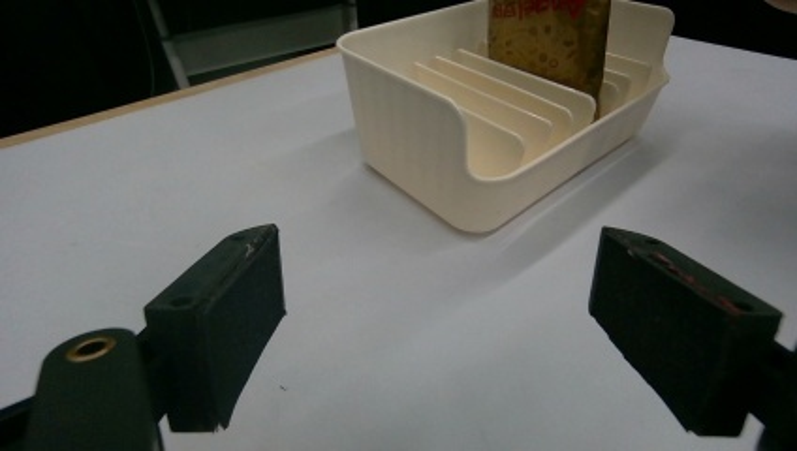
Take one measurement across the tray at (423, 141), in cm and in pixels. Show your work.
True span ≈ 24.2 cm
Edge pixels: (361, 144), (665, 73)
Span in pixels = √((665 − 361)² + (144 − 73)²) = 312 px
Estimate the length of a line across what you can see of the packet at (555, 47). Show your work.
True span ≈ 9.2 cm
Edge pixels: (487, 44), (603, 50)
Span in pixels = √((603 − 487)² + (50 − 44)²) = 116 px
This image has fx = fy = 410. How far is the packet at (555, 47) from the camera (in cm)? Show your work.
Distance = focal length × true span / span in pixels = 410 × 9.2 / 116 = 32.5 cm
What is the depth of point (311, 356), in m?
0.201
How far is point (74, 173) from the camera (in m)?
0.322
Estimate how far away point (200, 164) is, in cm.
33.1
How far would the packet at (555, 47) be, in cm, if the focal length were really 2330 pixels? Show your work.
Distance = focal length × true span / span in pixels = 2330 × 9.2 / 116 = 184.8 cm
